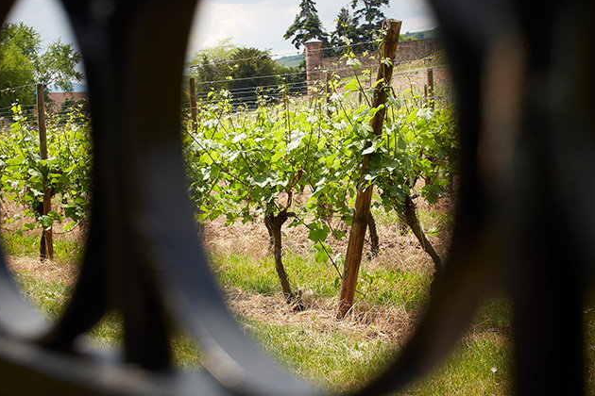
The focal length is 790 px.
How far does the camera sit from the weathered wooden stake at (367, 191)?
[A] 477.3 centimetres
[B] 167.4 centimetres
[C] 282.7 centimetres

A

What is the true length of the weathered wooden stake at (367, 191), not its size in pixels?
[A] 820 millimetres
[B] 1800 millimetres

B

